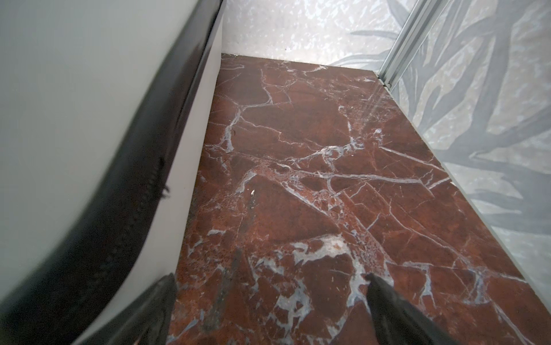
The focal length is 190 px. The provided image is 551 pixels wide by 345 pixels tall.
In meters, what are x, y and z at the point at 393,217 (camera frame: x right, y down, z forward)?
(0.128, 0.041, 0.198)

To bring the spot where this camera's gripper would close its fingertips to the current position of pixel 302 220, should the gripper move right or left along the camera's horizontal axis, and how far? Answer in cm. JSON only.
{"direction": "right", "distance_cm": 3.3}

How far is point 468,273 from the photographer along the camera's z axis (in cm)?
17.4

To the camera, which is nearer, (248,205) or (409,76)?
(248,205)

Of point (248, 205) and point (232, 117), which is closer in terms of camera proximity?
point (248, 205)

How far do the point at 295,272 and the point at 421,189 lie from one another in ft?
0.591

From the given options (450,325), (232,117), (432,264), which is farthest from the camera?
(232,117)

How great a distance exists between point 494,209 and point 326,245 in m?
0.268

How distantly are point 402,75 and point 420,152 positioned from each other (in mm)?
236

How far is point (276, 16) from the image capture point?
14.01 inches

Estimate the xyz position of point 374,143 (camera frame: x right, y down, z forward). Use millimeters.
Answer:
(143, -38, 263)

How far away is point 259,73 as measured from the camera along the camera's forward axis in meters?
0.330

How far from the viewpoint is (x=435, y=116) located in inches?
13.48

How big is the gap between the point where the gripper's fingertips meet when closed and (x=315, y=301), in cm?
7.3

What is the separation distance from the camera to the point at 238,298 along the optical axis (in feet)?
0.457

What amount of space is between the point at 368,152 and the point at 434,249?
0.117 metres

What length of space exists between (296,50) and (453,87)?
0.276 meters

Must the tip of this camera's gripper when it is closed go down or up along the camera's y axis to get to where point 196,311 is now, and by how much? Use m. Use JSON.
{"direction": "down", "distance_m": 0.037}

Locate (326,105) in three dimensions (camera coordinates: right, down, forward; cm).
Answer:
(9.0, -9.8, 30.0)

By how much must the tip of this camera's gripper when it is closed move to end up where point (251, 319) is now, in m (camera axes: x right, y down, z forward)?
(-0.010, 0.043, 0.039)

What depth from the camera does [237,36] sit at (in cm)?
37.2

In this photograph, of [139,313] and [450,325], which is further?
[450,325]

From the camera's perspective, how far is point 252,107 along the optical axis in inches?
10.74

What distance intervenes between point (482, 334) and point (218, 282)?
7.98 inches

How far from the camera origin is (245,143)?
0.230 meters

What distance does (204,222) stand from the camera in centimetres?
16.9

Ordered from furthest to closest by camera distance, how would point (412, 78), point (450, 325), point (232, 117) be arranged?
1. point (412, 78)
2. point (232, 117)
3. point (450, 325)
